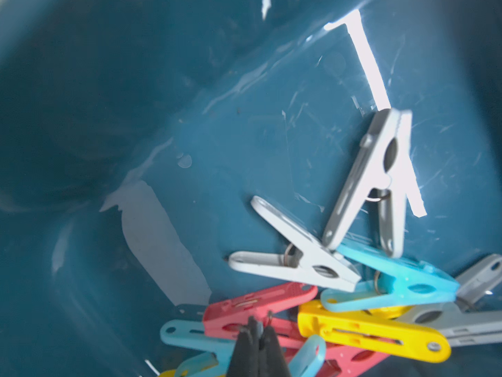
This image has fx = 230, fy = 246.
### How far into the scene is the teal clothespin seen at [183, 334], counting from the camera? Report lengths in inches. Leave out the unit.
4.5

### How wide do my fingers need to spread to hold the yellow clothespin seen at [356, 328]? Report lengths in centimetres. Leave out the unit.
1.4

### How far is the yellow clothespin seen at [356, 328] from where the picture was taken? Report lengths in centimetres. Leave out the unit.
10.1

